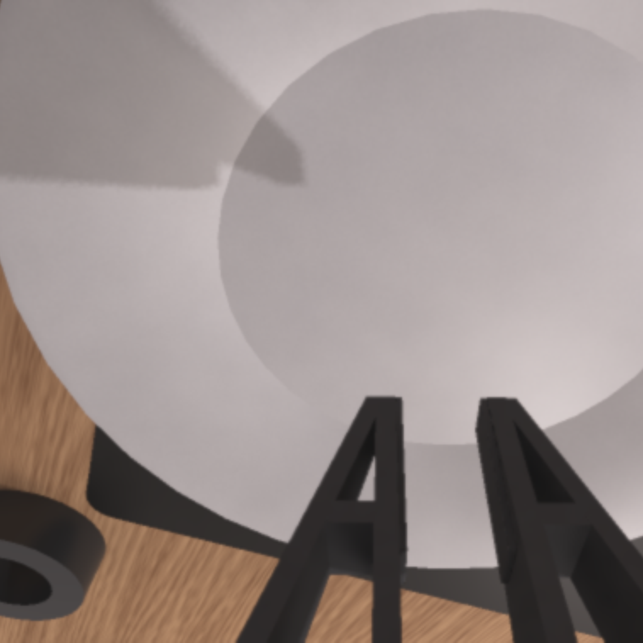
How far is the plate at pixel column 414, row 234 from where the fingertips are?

around 5.4 cm

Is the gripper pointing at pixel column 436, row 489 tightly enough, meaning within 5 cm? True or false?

false

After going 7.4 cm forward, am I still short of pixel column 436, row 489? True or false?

false

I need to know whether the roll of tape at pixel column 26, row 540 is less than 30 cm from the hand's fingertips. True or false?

true

